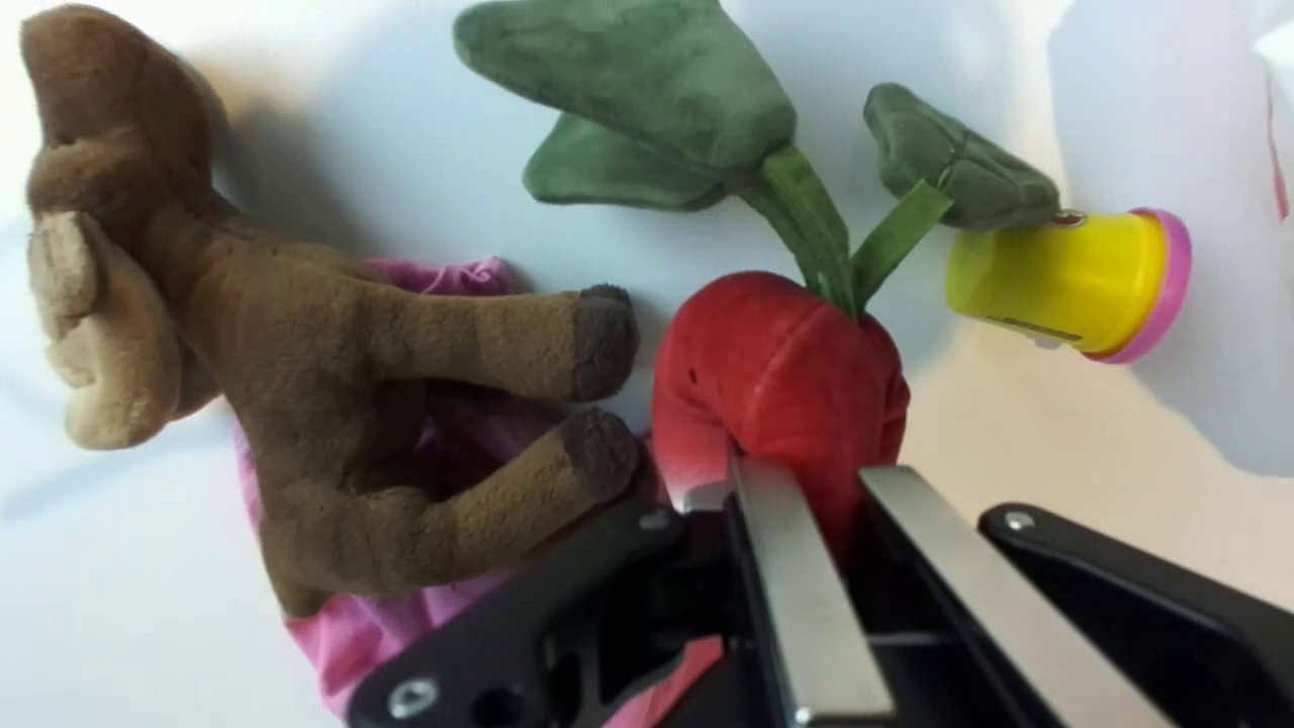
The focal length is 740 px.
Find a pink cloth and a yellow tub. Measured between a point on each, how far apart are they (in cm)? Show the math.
Pink cloth: pixel (475, 273), depth: about 25.4 cm
Yellow tub: pixel (1061, 283), depth: about 23.0 cm
Gap in the image plane: about 18.7 cm
Depth gap = 25.4 - 23.0 = 2.4 cm
Distance = sqrt(gap in the image plane^2 + depth gap^2) = sqrt(18.7^2 + 2.4^2) = 18.9 cm
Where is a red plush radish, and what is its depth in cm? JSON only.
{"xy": [799, 375], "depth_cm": 12.8}
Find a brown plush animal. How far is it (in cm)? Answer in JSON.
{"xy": [304, 313], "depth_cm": 20.2}
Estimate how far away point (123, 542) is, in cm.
29.4
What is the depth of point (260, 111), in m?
0.24
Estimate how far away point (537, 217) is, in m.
0.26
